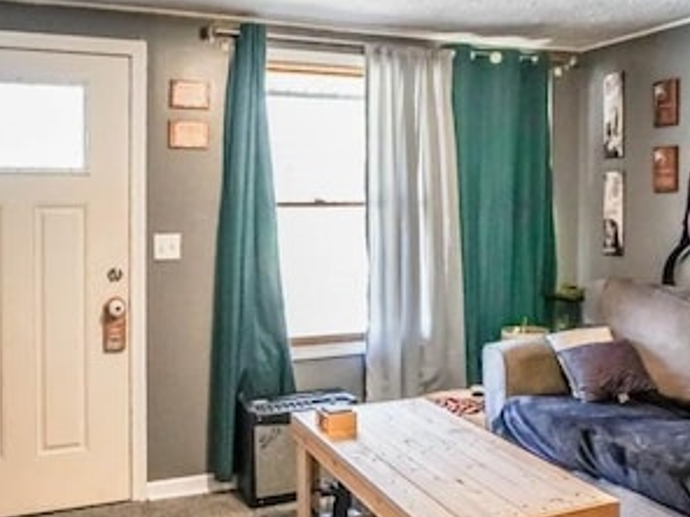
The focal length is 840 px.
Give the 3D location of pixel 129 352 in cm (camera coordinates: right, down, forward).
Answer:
(-95, 43, 390)

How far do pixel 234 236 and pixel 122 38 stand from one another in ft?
3.20

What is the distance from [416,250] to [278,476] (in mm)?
1279

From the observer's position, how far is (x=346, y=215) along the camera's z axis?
4.31 m

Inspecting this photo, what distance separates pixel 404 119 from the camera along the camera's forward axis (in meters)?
4.20

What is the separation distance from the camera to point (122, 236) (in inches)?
152

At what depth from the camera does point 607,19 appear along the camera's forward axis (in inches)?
154

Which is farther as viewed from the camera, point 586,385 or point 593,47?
point 593,47

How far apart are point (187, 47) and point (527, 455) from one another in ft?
7.93

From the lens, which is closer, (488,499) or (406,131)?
(488,499)

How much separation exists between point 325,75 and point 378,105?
1.01 feet

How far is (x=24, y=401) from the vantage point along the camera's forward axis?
3772 mm

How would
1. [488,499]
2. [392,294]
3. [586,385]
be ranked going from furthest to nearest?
[392,294]
[586,385]
[488,499]

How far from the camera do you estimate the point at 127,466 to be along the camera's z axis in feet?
12.9

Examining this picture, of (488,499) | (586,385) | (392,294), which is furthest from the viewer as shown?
(392,294)

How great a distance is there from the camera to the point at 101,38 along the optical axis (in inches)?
150

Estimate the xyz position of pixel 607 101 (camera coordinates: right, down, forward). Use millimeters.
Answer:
(1413, -847, 4434)

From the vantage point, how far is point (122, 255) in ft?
12.7

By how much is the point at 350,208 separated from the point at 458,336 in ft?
2.81

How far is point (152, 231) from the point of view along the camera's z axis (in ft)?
12.9

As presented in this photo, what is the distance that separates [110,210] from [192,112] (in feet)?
1.87

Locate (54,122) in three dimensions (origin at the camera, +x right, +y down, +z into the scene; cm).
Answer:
(-122, -57, 378)

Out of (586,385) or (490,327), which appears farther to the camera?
(490,327)
